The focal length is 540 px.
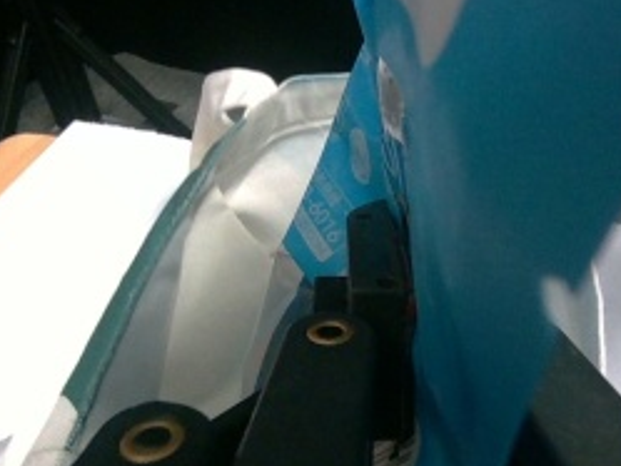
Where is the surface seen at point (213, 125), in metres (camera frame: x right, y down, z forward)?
(-0.044, -0.049, 0.250)

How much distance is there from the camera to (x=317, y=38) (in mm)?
1082

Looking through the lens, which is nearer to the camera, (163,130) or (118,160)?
(118,160)

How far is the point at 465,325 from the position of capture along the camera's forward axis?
65 mm

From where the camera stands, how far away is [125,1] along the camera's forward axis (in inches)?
47.69

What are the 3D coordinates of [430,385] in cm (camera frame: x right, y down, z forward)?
(1.8, 2.2, 7.9)

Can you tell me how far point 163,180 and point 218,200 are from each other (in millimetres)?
145

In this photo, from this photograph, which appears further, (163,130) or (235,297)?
(163,130)

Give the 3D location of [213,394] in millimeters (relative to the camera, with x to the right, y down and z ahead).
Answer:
(-42, 71, 239)

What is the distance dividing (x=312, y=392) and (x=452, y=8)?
46mm

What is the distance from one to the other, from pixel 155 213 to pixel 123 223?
0.068 feet

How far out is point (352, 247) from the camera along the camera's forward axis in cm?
9.7

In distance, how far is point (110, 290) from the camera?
317 millimetres

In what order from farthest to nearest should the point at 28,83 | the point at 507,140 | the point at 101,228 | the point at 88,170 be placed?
1. the point at 28,83
2. the point at 88,170
3. the point at 101,228
4. the point at 507,140

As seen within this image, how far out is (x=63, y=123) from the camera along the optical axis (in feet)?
4.58

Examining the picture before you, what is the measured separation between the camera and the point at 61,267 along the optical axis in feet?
1.08

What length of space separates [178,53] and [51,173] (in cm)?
96.7

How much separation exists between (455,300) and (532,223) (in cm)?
1.9

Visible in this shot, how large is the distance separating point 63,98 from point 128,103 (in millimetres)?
155

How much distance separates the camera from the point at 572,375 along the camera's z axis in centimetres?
6.9

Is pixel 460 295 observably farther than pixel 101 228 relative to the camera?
No

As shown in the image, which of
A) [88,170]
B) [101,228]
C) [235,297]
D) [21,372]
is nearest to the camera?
[235,297]

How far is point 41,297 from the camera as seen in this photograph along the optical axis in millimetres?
313
